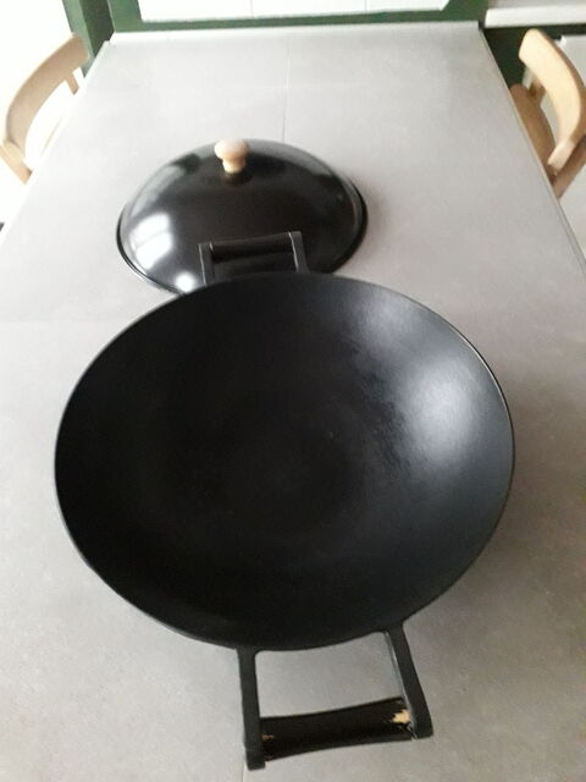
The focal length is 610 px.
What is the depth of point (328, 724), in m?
0.352
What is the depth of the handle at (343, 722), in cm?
36.3
